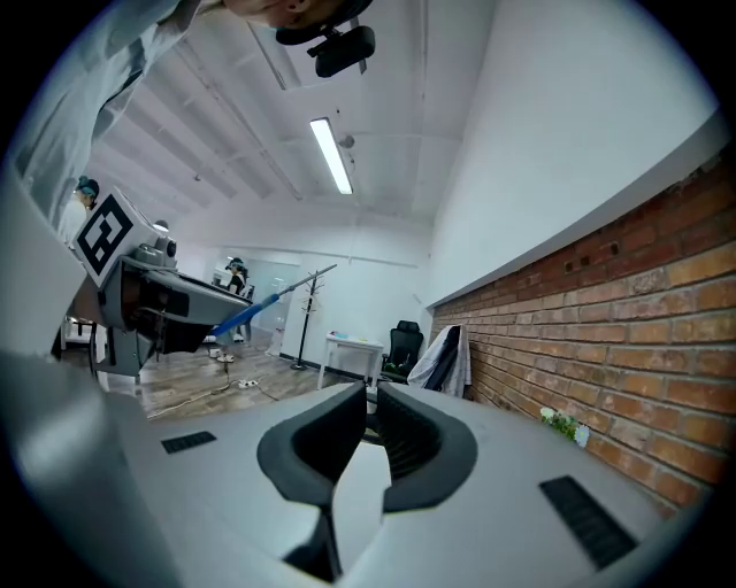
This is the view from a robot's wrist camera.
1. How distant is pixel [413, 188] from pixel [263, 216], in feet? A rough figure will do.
12
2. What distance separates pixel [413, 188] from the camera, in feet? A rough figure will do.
9
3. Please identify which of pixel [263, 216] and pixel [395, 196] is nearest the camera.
pixel [395, 196]
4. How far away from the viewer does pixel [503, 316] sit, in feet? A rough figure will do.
3
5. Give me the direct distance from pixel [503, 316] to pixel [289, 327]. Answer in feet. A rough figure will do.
11
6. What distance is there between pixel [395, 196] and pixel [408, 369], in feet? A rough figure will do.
10
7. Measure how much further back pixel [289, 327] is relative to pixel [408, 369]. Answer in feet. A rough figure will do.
2
